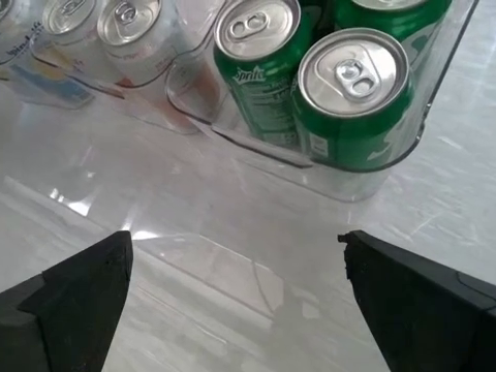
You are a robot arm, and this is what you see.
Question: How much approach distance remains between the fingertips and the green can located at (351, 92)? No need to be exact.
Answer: The green can located at (351, 92) lies ahead of the gripper tips, along the gripper axis, by 3 inches.

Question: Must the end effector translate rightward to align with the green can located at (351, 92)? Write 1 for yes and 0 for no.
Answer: 1

